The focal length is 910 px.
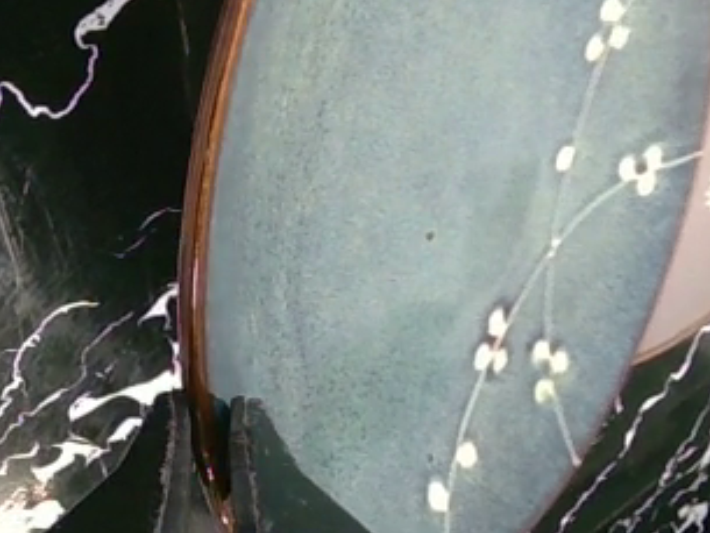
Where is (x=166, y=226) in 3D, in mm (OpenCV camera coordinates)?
(-50, -10, 238)

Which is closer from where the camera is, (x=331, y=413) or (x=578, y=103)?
(x=331, y=413)

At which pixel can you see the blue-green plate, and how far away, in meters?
[462,126], 0.203 meters

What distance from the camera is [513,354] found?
245 mm

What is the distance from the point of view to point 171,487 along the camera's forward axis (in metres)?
0.097

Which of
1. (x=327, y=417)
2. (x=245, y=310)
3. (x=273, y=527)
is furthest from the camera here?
(x=327, y=417)

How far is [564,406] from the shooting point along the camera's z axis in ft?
0.871

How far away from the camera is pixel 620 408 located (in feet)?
1.286

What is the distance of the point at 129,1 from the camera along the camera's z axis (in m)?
0.213

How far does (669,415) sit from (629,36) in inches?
8.87

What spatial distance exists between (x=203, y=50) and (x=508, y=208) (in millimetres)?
85

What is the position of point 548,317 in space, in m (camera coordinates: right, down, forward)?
(0.051, 0.014, 0.254)

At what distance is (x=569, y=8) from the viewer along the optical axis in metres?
0.219

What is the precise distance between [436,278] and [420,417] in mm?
34

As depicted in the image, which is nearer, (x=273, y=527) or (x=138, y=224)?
(x=273, y=527)

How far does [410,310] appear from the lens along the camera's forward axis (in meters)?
0.205

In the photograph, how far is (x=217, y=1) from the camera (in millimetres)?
227

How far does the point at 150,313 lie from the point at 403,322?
77mm
